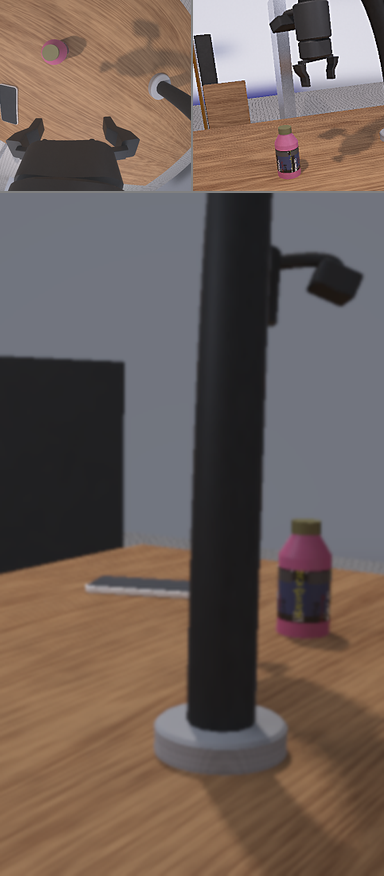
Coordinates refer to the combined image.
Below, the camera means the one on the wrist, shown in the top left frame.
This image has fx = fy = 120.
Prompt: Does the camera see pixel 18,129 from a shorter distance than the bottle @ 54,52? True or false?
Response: False

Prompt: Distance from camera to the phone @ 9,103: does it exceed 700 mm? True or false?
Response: False

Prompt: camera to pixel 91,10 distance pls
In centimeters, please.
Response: 26.1 cm

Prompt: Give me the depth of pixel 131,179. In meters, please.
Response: 0.618 m

